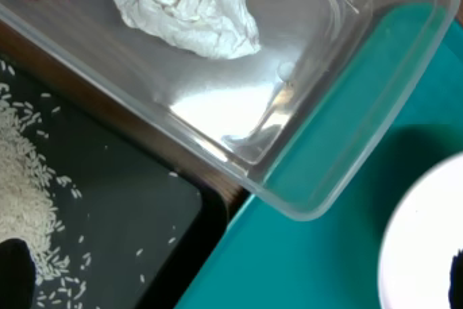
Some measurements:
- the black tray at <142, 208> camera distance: 32.8 centimeters.
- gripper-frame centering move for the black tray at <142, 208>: Left 7.7 centimeters and down 13.9 centimeters.
